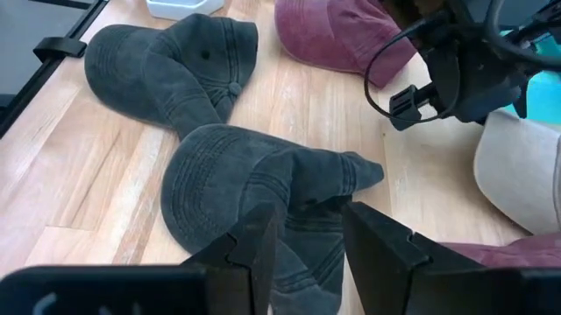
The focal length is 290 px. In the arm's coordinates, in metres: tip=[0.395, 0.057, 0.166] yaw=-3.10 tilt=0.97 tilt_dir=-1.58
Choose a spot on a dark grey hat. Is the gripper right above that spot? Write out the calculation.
Dark grey hat: pixel (254, 189)
Going straight down, the gripper lands at: (286, 276)
Offset right in the image ≈ -0.027 m
Offset up in the image ≈ 0.070 m
Image right, in the arm's axes = (cos(yaw), sin(yaw)) = (cos(-3.10), sin(-3.10)) = (-0.999, -0.042)
Image up, in the arm's axes = (-sin(yaw), cos(yaw)) = (0.042, -0.999)
Move = offset right * image right + offset up * image up = -0.027 * (-0.999, -0.042) + 0.070 * (0.042, -0.999) = (0.030, -0.069) m
Goal = tip + move = (0.395, 0.057) + (0.030, -0.069) = (0.425, -0.012) m
Length of the move = sqrt(0.030^2 + (-0.069)^2) = 0.075 m
Lined up (within 0.02 m)? 0.075 >= 0.02, so no
